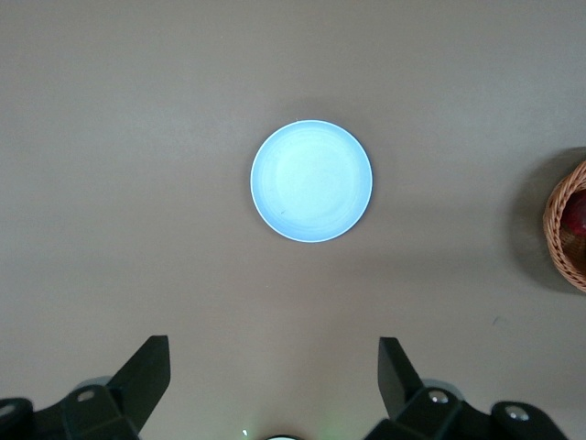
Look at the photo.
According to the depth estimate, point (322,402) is 67.4 cm from the camera.
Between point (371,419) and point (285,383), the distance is 17.9 cm.
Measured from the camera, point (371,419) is 67.5 cm away.
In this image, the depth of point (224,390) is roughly 67.9 cm.
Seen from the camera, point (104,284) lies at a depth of 65.4 cm.
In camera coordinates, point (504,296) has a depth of 62.2 cm.
